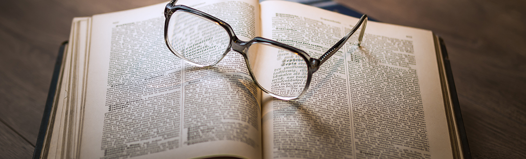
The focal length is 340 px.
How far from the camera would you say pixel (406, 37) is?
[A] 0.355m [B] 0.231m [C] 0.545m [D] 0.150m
[A] 0.355m
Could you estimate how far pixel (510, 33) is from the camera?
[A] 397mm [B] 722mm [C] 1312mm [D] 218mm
[A] 397mm
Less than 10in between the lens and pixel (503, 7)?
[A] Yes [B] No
[B] No
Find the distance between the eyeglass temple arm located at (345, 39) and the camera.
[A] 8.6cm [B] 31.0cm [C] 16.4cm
[B] 31.0cm
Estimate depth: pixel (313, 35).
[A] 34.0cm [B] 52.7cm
[A] 34.0cm
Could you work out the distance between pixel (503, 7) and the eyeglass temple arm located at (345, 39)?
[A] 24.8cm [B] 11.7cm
[A] 24.8cm
